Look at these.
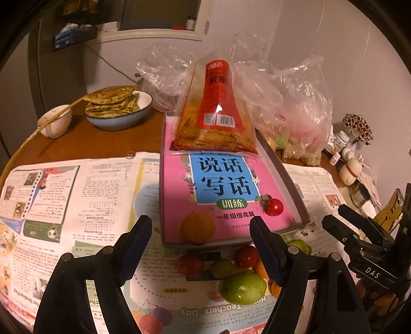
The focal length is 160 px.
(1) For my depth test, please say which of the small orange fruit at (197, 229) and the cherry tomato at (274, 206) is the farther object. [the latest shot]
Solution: The cherry tomato.
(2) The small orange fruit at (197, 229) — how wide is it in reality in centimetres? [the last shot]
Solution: 4.0 cm.
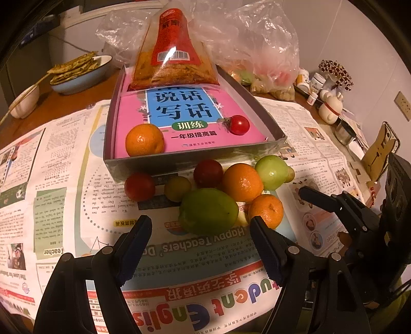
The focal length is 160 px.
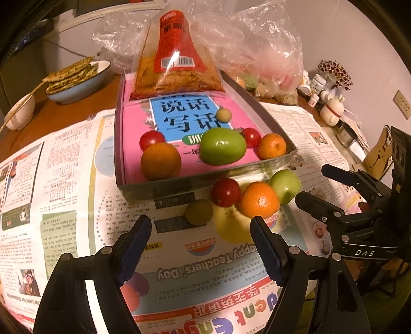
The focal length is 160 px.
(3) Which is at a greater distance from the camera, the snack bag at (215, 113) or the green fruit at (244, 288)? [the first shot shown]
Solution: The snack bag.
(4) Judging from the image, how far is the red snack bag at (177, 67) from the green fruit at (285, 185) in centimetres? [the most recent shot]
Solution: 25.1 cm.
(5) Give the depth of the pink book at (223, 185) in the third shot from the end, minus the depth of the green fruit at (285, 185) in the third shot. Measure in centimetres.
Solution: 9.9 cm.
